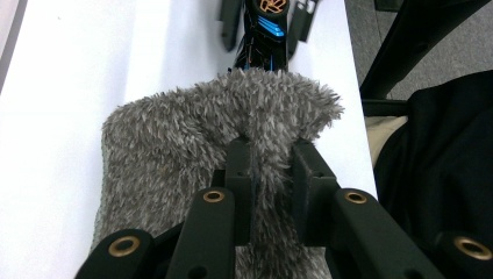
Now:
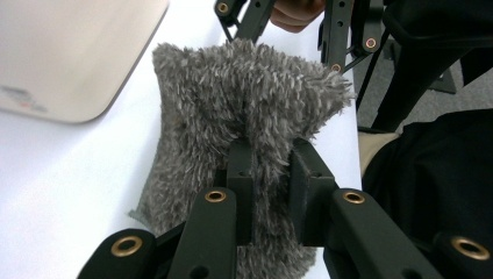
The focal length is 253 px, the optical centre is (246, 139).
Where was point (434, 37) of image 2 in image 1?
out of view
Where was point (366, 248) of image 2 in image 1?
on the gripper
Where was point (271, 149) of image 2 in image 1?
moved
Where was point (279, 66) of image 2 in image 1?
moved
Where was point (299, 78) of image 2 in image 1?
moved
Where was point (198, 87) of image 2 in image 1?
moved
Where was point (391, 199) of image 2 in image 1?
[411, 227]
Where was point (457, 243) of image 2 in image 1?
on the gripper
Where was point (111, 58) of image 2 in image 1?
out of view
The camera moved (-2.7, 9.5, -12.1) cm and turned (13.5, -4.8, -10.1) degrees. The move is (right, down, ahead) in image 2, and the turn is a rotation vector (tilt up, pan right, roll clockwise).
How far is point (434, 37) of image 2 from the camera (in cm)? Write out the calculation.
Match in image 1: out of view, so can't triangulate
Estimated depth ≈ 34.0 cm
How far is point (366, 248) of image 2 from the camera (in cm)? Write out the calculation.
Match in image 1: it moves with the camera, so can't triangulate
Estimated depth ≈ 5.1 cm
